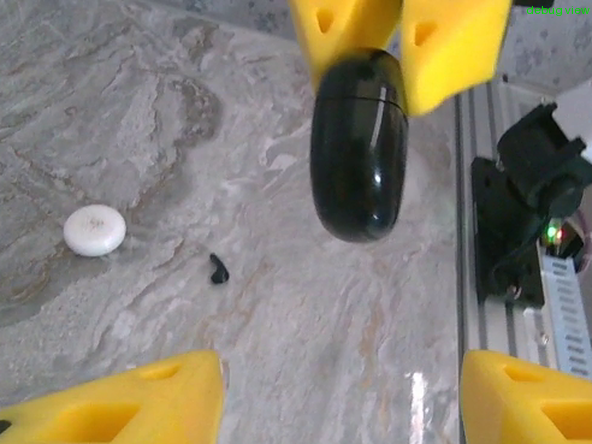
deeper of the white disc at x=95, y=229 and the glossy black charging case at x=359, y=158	the white disc
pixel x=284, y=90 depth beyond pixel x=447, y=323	158 millimeters
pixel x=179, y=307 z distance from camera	414 millimeters
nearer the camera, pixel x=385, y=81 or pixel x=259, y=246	pixel x=385, y=81
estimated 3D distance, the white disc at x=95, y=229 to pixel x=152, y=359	123 millimeters
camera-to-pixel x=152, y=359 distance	385 millimeters
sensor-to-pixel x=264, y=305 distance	426 millimeters
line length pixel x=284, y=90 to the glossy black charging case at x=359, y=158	525 millimeters
